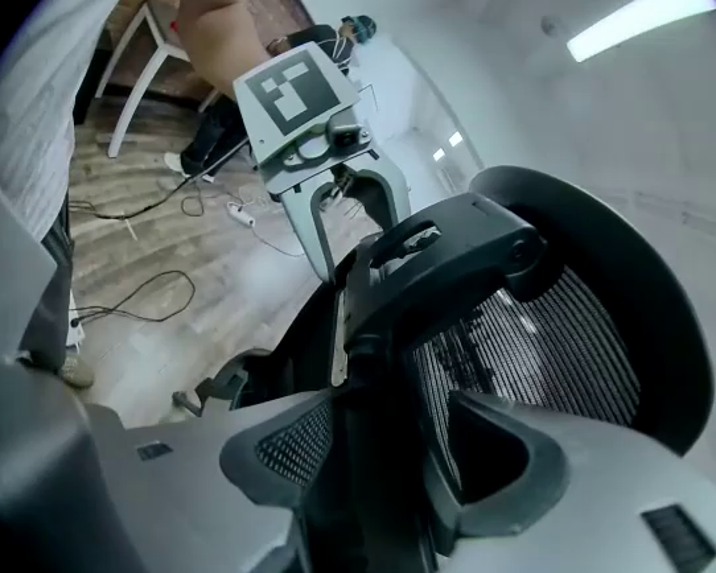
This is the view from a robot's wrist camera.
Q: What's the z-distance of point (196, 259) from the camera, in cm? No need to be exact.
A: About 130 centimetres
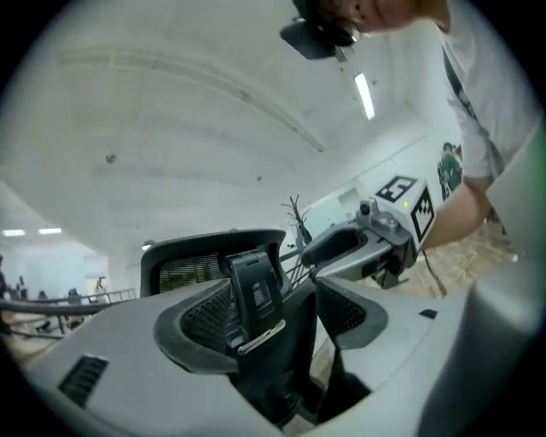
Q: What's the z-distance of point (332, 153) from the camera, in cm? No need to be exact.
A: About 459 centimetres
